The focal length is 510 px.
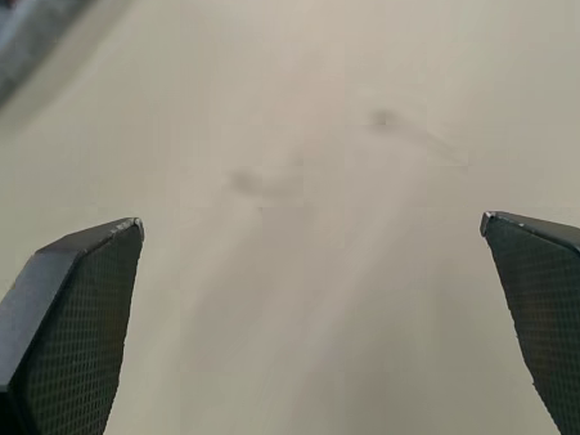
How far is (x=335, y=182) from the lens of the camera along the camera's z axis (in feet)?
0.535

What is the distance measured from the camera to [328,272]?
5.97 inches

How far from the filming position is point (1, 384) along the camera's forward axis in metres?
0.054

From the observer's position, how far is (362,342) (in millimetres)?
137

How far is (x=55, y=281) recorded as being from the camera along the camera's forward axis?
6.6 centimetres

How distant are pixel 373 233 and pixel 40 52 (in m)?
0.164

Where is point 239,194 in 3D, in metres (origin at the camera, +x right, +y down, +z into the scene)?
(-0.017, -0.008, 0.167)

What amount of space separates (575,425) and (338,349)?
6.8 cm

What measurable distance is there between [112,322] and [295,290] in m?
0.075

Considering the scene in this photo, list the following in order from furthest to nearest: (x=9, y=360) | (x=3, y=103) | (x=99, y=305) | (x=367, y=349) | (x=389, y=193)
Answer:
1. (x=3, y=103)
2. (x=389, y=193)
3. (x=367, y=349)
4. (x=99, y=305)
5. (x=9, y=360)

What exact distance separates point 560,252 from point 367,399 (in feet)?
0.211

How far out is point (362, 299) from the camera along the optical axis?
14.4 centimetres

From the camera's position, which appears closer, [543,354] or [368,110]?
[543,354]

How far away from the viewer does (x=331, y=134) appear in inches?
6.68

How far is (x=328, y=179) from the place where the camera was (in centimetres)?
16.4

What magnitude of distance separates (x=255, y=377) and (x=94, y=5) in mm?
174

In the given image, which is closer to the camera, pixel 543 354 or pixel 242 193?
pixel 543 354

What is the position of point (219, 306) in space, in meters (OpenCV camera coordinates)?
(-0.021, 0.026, 0.149)

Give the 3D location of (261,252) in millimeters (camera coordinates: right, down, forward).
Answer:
(-9, 11, 157)

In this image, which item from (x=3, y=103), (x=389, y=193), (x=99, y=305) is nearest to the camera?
(x=99, y=305)

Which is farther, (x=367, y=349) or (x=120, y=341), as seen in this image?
(x=367, y=349)

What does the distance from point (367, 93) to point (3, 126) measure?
146 millimetres

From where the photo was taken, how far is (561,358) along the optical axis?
8.0cm
